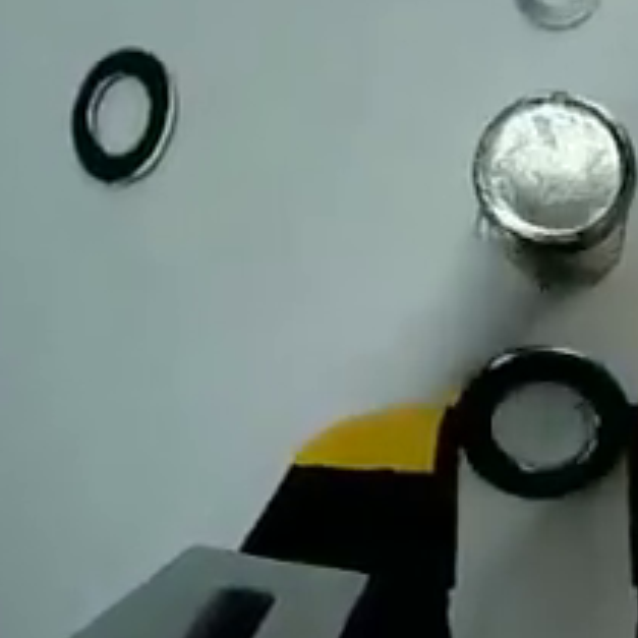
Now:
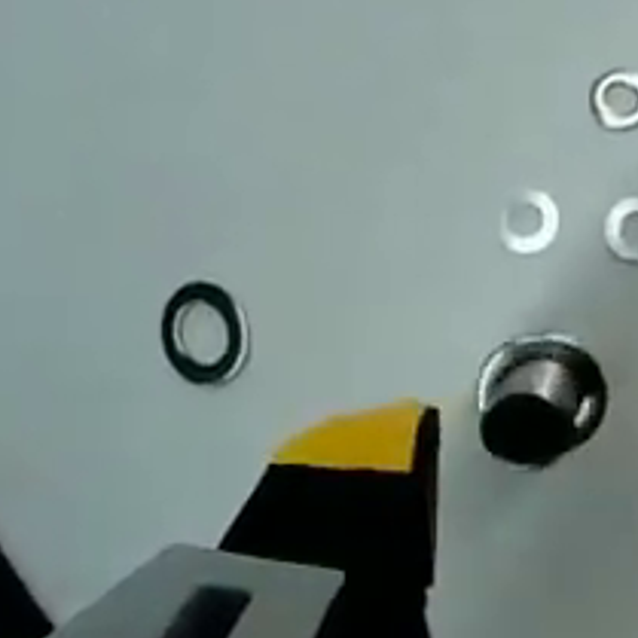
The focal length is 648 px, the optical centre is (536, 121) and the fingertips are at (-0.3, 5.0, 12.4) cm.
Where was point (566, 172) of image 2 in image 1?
out of view
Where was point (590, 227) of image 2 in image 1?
out of view
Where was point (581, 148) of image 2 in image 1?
out of view
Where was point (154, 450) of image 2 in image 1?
[56, 271]
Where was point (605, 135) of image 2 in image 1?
out of view
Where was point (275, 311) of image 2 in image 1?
[214, 86]
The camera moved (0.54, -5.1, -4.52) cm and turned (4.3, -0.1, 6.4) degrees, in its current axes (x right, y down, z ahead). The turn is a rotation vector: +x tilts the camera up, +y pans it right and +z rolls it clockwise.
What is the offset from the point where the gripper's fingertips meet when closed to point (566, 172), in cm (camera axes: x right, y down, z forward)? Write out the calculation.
Same point in image 1: out of view, so can't triangulate
Depth by eye ≈ 19.9 cm
Right of the camera = (x - centre x) × depth / focal length = (566 - 536) × 19.9 / 648 = 0.9 cm
Down from the camera = (y - centre y) × depth / focal length = (172 - 121) × 19.9 / 648 = 1.6 cm
Offset = (right, down, depth) - fingertips = (0.9, 1.6, 19.9) - (-0.3, 5.0, 12.4) = (1.2, -3.4, 7.5) cm
Would closing now pinch that exact spot? no
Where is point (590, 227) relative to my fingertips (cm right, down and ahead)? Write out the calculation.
Same point in image 1: out of view, so can't triangulate
Depth by eye ≈ 19.4 cm
Right of the camera = (x - centre x) × depth / focal length = (590 - 536) × 19.4 / 648 = 1.6 cm
Down from the camera = (y - centre y) × depth / focal length = (227 - 121) × 19.4 / 648 = 3.2 cm
Offset = (right, down, depth) - fingertips = (1.6, 3.2, 19.4) - (-0.3, 5.0, 12.4) = (1.9, -1.8, 7.0) cm
Would closing now pinch that exact spot? no
